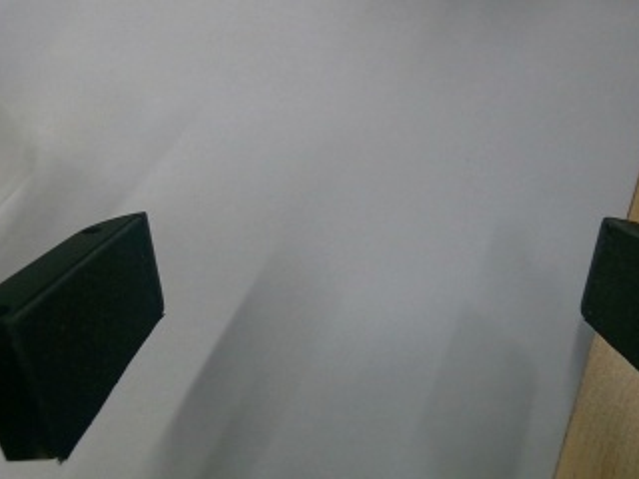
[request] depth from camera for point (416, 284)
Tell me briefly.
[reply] It's about 12.2 cm away.
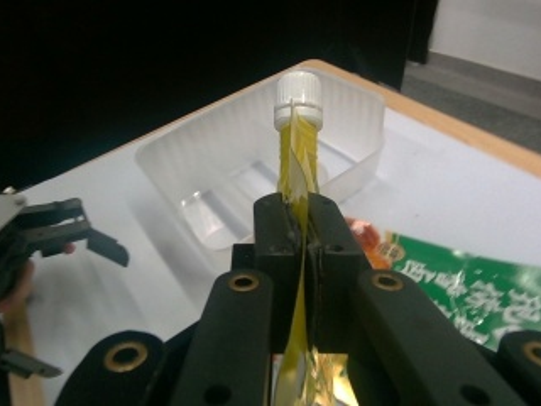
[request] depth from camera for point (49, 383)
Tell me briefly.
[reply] It's about 30.4 cm away.
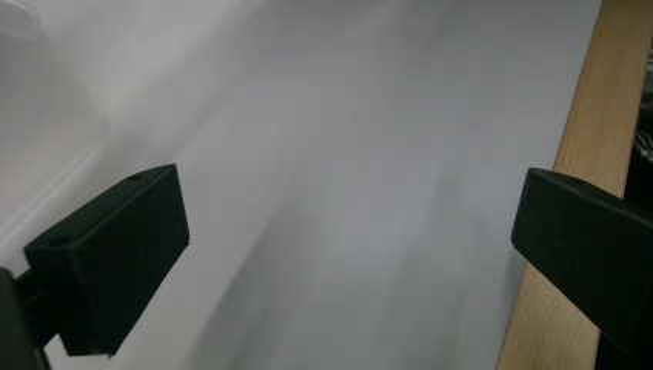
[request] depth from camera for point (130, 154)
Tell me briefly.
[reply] It's about 15.2 cm away.
